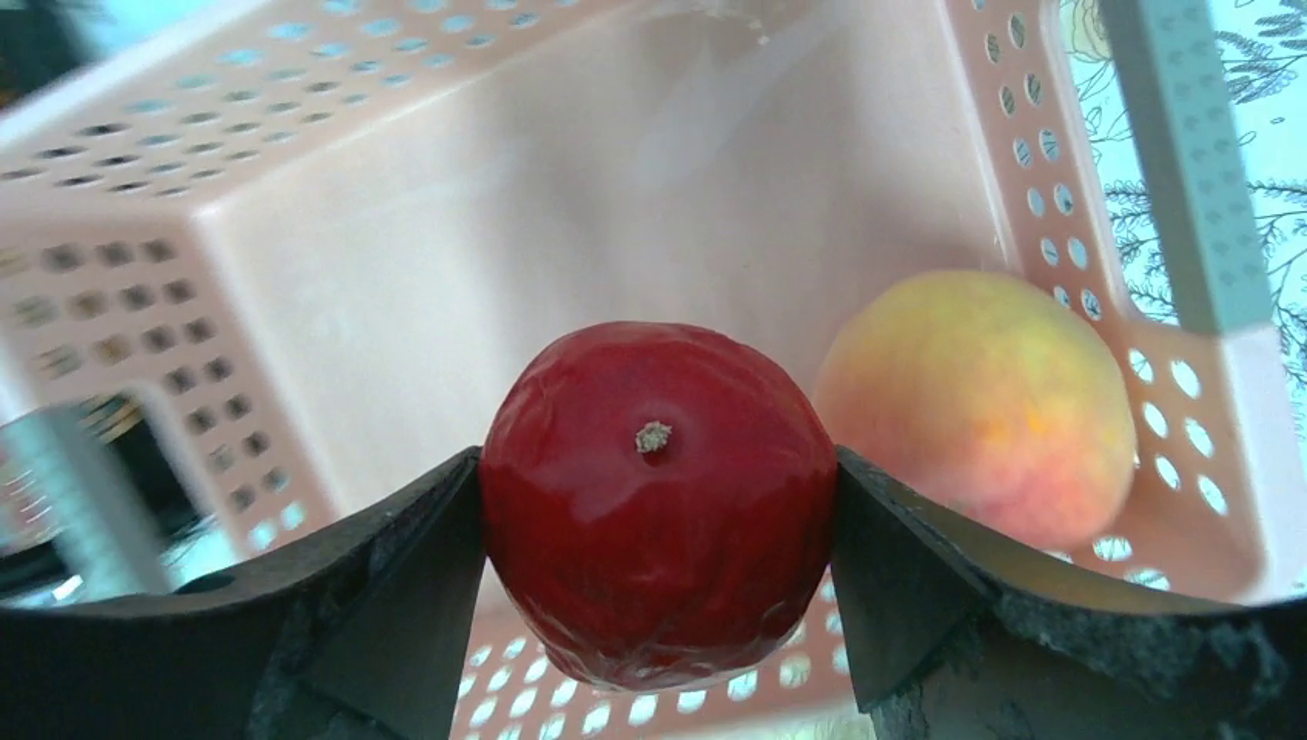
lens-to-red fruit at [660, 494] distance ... 11cm
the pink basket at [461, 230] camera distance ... 24cm
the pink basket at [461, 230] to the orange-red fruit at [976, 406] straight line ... 18cm
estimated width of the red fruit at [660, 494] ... 6cm
